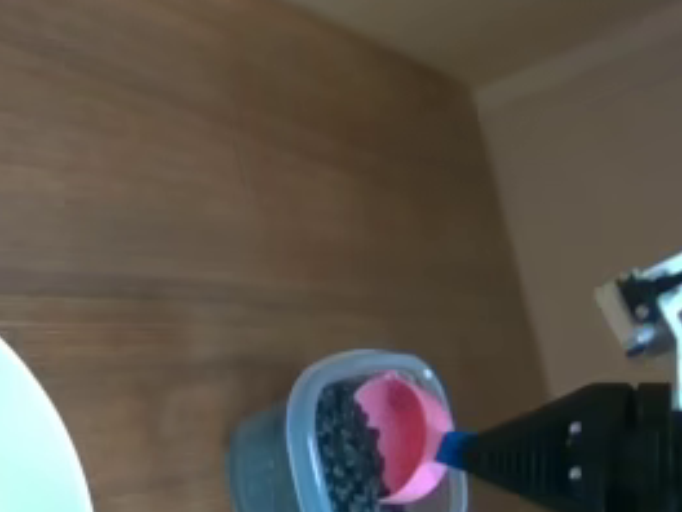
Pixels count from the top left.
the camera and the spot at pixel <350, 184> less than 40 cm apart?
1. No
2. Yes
1. No
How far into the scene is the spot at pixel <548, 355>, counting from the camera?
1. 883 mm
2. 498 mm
1. 883 mm
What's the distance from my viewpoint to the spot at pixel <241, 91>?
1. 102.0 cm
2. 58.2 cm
2. 58.2 cm
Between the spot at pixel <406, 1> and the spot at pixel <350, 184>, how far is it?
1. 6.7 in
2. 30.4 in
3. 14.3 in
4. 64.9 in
1. 6.7 in
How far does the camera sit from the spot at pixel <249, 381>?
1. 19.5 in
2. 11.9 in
1. 19.5 in
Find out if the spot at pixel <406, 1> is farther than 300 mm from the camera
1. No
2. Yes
2. Yes
